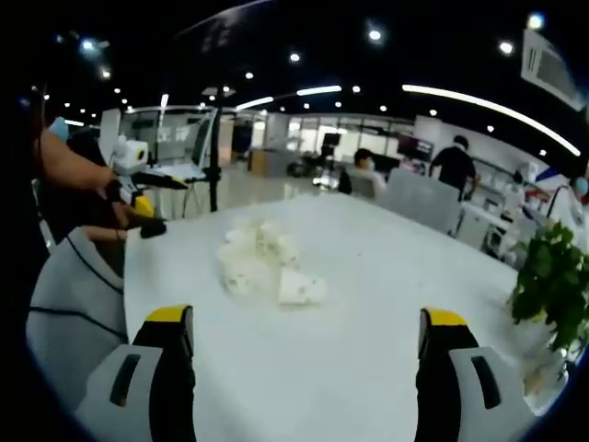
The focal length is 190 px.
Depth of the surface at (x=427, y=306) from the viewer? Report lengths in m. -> Roughly 0.360 meters.
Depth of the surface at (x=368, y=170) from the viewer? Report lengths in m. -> Roughly 2.070 meters.
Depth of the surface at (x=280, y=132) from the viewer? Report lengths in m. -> Roughly 5.221 meters.
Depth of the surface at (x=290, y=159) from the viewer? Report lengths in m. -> Roughly 5.338 meters.
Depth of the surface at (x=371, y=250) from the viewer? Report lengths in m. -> Roughly 0.595 meters.
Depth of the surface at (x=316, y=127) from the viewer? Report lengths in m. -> Roughly 5.214 meters.
